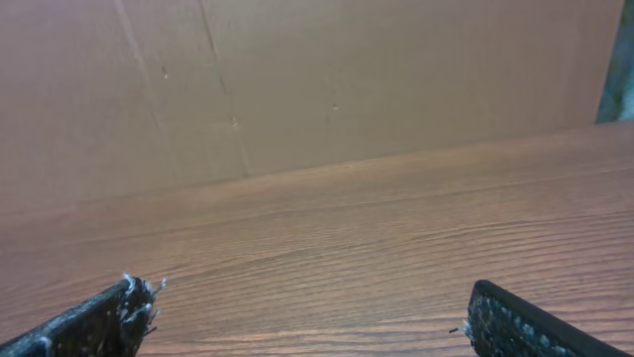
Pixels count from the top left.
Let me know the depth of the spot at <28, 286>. 450 mm
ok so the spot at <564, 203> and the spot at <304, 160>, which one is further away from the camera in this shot the spot at <304, 160>
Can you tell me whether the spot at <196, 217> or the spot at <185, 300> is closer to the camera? the spot at <185, 300>
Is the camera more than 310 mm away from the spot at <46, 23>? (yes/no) yes
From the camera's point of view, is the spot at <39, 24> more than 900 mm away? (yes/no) no
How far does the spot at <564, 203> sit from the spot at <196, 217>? 535 mm
